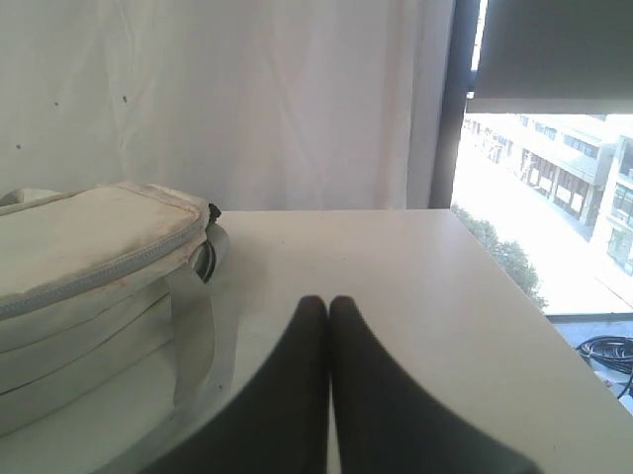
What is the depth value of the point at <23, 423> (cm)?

The camera is 35.7 cm from the point at <23, 423>.

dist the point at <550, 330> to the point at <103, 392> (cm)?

approx 42.8 cm

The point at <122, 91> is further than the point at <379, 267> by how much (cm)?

It's 11.3 cm farther away.

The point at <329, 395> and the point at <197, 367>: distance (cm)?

Somewhere around 34.1 cm.

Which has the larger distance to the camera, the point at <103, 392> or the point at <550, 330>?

The point at <550, 330>.

